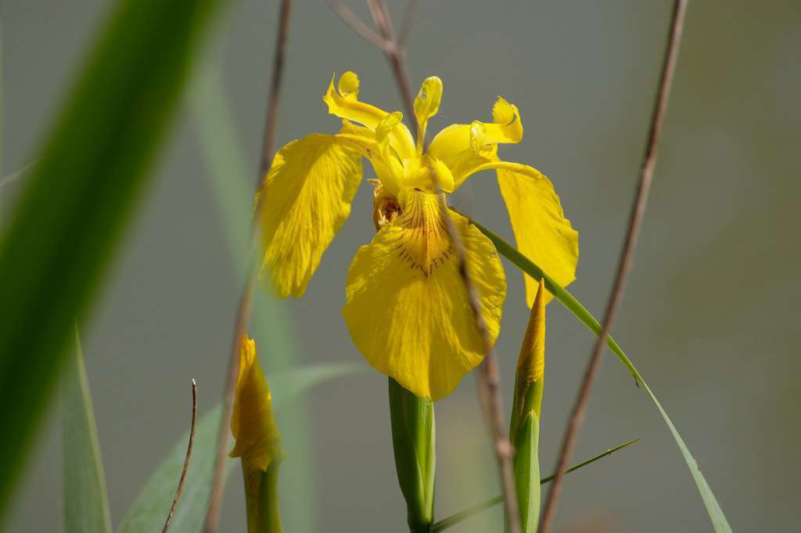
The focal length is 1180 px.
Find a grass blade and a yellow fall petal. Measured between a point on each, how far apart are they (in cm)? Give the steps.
Grass blade: pixel (624, 359), depth ≈ 32.2 cm
Yellow fall petal: pixel (423, 298), depth ≈ 35.3 cm
Offset in the image plane ≈ 5.6 cm
Depth offset = 35.3 - 32.2 = 3.1 cm
Straight-line distance = sqrt(offset in the image plane^2 + depth offset^2) = sqrt(5.6^2 + 3.1^2) = 6.4 cm
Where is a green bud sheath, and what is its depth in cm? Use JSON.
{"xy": [413, 453], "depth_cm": 36.8}
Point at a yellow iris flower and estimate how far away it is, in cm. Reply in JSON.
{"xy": [410, 231], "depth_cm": 36.8}
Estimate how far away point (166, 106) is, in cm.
18.3
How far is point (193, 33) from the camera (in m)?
0.184
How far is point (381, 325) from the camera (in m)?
0.348
